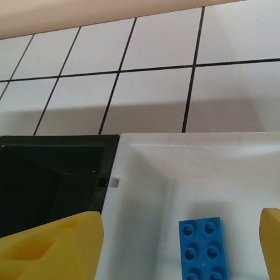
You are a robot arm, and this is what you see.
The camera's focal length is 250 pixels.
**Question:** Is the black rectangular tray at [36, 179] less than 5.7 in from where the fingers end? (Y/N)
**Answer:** N.

